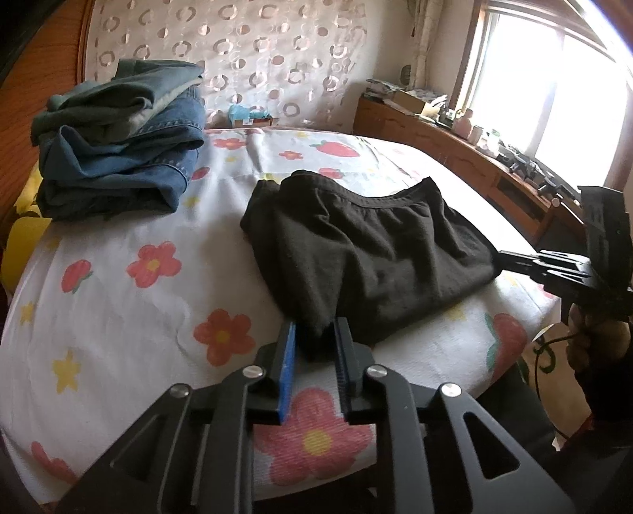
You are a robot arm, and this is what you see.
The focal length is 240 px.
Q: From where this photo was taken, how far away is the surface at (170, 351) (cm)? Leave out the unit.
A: 10.8
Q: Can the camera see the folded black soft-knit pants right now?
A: Yes
